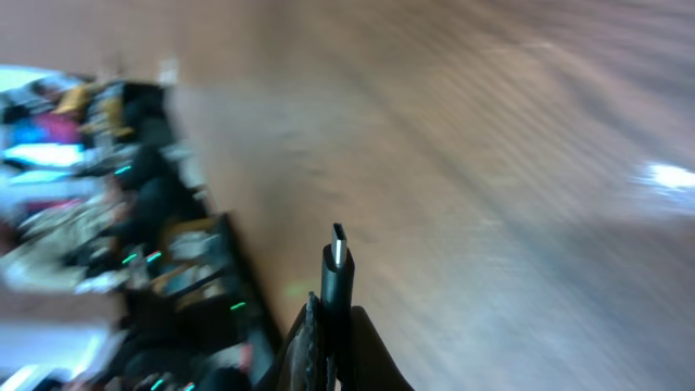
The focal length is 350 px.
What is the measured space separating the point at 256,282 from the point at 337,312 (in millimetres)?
371

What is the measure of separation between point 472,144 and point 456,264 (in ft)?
0.23

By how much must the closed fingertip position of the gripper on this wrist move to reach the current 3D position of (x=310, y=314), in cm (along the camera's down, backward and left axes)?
(-0.6, 1.2, 0.8)

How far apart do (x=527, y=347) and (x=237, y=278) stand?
336mm

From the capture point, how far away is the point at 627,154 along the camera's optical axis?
0.449ft

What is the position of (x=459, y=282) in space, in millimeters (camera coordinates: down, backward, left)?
(52, -204, -67)

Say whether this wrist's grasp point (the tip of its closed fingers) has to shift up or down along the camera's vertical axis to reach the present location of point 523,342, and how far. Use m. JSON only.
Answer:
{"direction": "down", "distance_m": 0.040}

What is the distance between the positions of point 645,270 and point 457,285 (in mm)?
89

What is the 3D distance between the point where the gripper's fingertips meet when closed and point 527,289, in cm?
12.1

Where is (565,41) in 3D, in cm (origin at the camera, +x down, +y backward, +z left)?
(-6.5, -15.0, -9.5)

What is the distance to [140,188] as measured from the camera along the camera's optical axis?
154.7cm

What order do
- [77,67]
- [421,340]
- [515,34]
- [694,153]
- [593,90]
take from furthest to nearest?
[77,67] > [421,340] > [515,34] > [593,90] > [694,153]

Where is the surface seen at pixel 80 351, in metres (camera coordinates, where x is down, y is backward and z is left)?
(0.137, -0.302, 0.228)

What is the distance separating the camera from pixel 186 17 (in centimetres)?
57.9

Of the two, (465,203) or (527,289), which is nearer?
(527,289)

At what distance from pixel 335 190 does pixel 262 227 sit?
153 millimetres

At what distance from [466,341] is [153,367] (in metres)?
0.30

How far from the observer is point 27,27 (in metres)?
0.57

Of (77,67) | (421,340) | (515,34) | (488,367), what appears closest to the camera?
(515,34)

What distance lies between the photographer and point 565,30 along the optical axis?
15.0 cm

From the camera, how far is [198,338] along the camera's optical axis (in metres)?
0.38

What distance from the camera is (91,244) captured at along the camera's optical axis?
1.36 meters

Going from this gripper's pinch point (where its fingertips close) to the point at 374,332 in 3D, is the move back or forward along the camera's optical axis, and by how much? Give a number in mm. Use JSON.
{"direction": "back", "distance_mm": 19}

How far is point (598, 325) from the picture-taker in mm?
150

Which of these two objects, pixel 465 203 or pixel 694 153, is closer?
pixel 694 153

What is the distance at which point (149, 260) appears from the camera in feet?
5.04

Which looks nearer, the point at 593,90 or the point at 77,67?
the point at 593,90
